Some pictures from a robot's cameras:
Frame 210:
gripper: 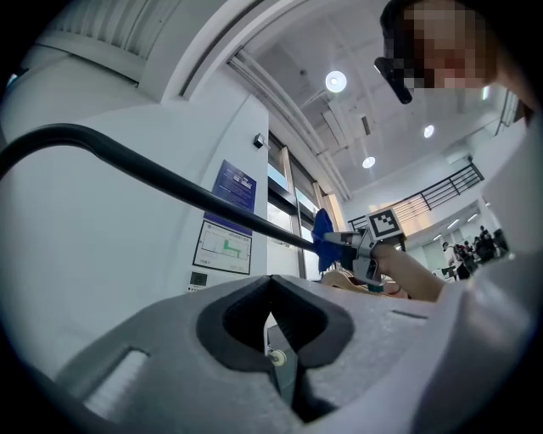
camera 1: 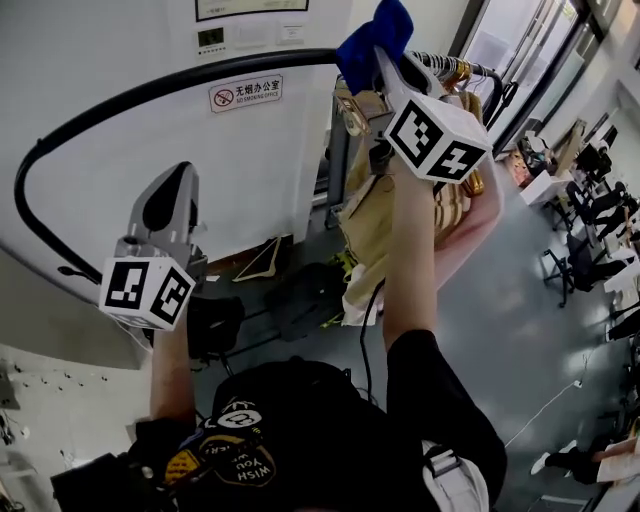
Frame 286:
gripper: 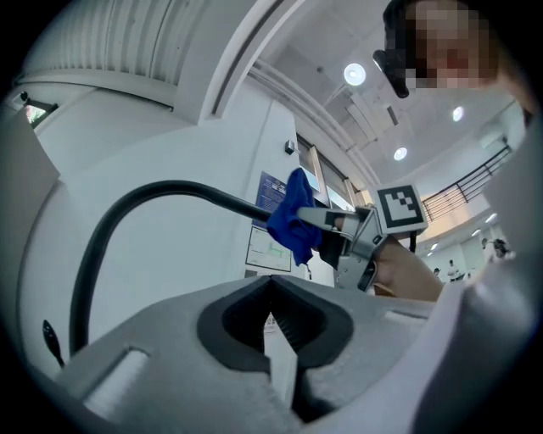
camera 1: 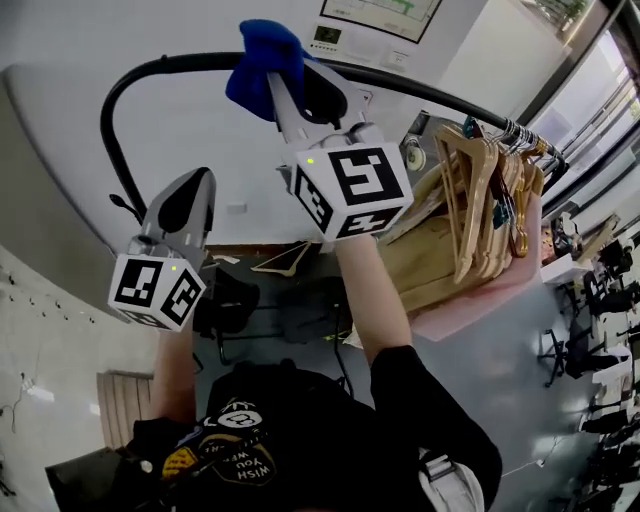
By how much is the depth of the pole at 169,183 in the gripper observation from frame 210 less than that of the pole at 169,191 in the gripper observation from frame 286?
0.1 ft

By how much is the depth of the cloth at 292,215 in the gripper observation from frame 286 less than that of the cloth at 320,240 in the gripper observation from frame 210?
0.3 ft

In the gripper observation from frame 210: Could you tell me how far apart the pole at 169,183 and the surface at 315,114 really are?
around 13.7 ft

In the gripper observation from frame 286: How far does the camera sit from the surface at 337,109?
around 8.8 ft

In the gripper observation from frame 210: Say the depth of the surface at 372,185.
around 15.4 ft

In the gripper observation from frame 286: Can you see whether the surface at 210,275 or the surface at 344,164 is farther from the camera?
the surface at 344,164

